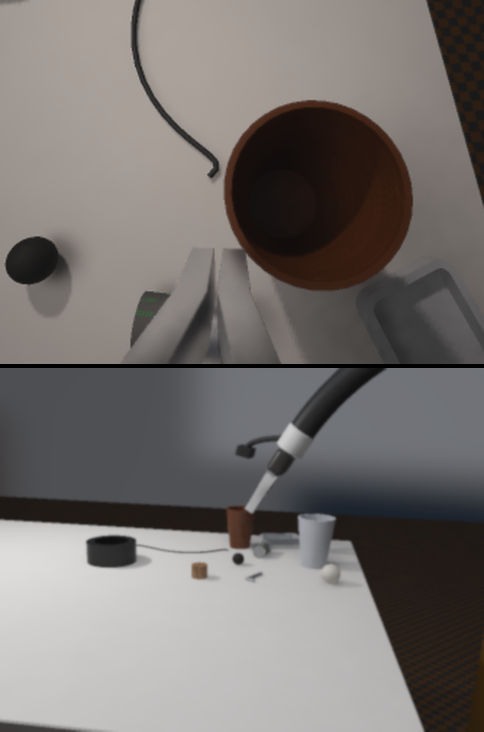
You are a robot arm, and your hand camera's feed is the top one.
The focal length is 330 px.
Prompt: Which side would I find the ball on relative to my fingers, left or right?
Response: left

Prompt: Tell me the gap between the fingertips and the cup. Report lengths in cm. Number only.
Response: 12.0

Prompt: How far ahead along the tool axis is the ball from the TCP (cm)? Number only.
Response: 6.1

